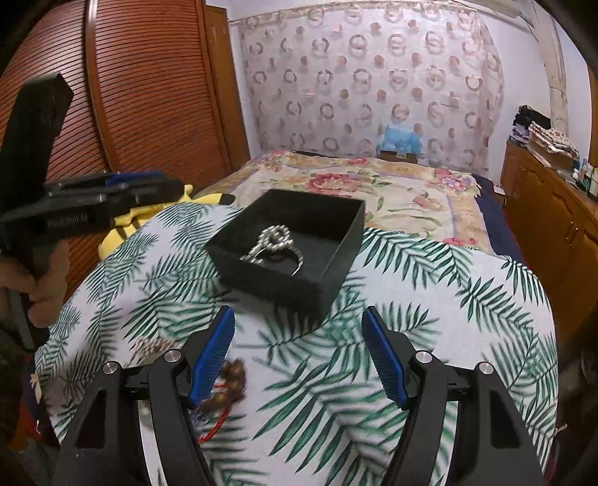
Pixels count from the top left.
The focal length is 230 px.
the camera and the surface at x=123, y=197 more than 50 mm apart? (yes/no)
Yes

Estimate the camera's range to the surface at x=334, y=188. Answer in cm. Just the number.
106.0

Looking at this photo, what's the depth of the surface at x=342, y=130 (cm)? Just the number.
186.4

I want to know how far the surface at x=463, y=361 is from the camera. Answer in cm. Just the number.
14.1

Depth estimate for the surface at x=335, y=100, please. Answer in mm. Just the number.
1709

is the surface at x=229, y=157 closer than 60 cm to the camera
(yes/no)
No

